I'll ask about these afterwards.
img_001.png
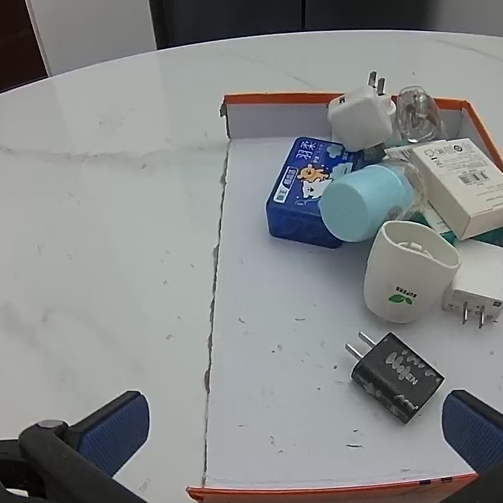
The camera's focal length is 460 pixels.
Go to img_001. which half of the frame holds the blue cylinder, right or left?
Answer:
right
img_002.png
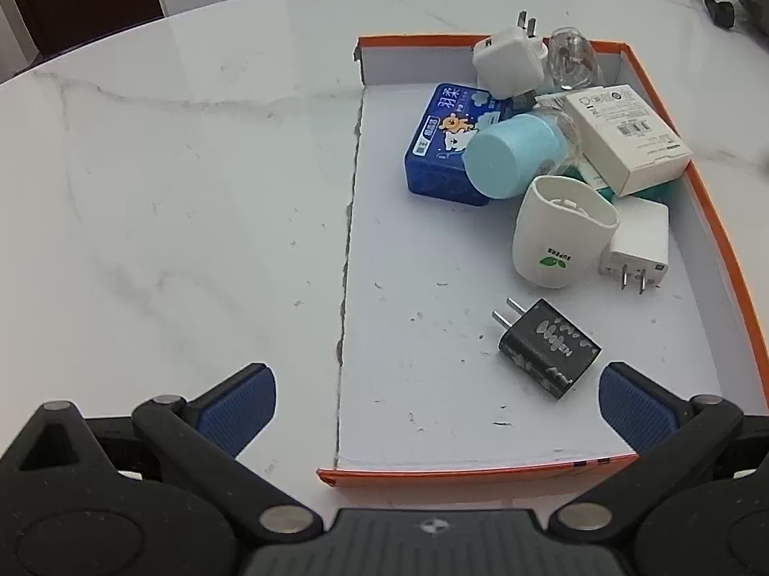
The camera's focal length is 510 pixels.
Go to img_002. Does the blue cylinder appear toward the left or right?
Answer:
right
